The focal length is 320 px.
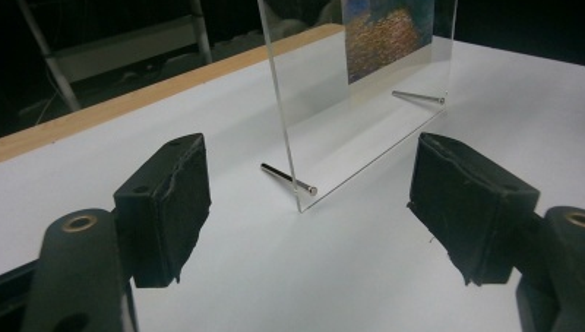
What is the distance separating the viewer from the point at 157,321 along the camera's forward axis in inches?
7.66

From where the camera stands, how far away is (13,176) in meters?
0.31

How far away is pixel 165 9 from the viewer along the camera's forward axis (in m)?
1.76

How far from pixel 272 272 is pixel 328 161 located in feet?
0.34

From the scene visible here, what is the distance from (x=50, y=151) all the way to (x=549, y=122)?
554 mm

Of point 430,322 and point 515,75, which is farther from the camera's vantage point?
point 515,75

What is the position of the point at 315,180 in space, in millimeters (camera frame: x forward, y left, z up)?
(270, -19, -12)

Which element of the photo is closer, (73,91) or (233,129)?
(233,129)

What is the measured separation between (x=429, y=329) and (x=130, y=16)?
1.98 m

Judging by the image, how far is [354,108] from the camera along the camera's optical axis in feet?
0.89

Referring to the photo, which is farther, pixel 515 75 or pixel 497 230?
pixel 515 75

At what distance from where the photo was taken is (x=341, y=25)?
230 mm

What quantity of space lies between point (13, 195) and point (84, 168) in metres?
0.06

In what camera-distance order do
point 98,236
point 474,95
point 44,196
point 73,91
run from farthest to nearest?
point 73,91 → point 474,95 → point 44,196 → point 98,236

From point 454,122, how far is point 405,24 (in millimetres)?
141

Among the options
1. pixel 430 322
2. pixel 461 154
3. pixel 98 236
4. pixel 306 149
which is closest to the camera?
pixel 98 236

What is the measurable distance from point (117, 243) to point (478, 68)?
21.58 inches

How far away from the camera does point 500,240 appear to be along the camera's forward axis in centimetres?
7.6

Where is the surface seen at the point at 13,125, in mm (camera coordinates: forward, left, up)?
(1434, 1272, 187)

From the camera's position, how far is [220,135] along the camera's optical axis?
355 millimetres

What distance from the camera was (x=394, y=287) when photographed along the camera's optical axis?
20.9 centimetres

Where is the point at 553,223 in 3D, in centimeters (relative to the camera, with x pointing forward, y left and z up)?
(6.8, -5.6, -1.2)

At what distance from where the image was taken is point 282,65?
0.669 ft
